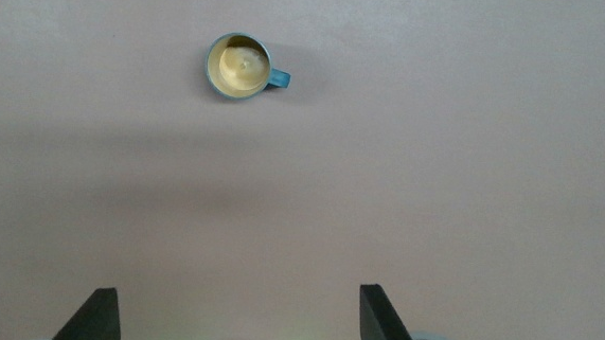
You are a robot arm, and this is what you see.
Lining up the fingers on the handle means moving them 28 millimetres right and 100 millimetres up.
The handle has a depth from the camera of 540 millimetres.
